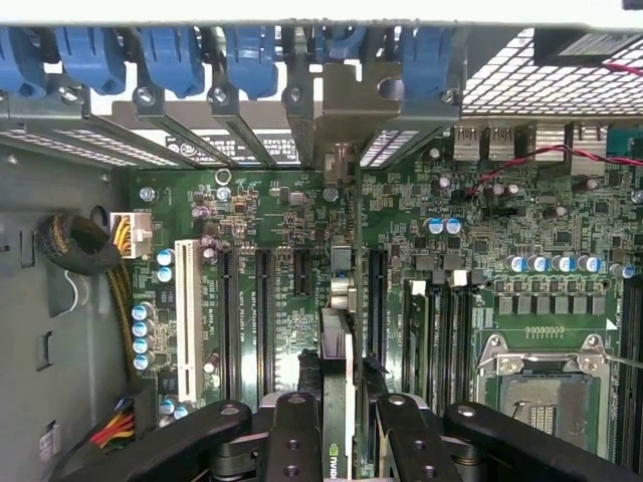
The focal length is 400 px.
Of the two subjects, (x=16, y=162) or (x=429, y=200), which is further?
(x=429, y=200)

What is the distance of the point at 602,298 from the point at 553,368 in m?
0.047

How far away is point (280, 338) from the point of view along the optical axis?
0.220m

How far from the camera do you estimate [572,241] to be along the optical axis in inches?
8.58

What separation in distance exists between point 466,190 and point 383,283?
0.066 m

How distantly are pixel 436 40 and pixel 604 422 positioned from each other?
9.48 inches

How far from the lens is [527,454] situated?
7.9cm

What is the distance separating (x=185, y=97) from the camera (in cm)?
10.5

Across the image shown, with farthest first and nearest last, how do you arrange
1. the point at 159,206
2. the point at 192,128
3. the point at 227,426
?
the point at 159,206
the point at 192,128
the point at 227,426

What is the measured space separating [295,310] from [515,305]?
0.401 feet

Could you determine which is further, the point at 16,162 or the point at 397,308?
the point at 397,308

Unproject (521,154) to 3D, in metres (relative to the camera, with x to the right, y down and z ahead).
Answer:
(0.101, -0.046, 0.198)

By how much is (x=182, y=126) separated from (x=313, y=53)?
0.048 m

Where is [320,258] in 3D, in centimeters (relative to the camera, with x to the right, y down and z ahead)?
(0.0, 0.7, 21.8)

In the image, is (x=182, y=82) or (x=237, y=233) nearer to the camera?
(x=182, y=82)

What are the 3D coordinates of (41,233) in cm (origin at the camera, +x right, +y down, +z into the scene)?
(-11.0, -0.5, 15.5)

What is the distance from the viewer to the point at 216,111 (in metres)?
0.109

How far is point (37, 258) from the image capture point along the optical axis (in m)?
0.157

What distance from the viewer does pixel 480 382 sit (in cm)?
22.2

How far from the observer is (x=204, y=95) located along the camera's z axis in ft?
0.345

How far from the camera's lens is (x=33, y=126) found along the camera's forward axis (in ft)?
0.370

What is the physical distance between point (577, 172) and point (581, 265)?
0.058 meters

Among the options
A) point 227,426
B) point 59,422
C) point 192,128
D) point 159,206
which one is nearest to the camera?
point 227,426
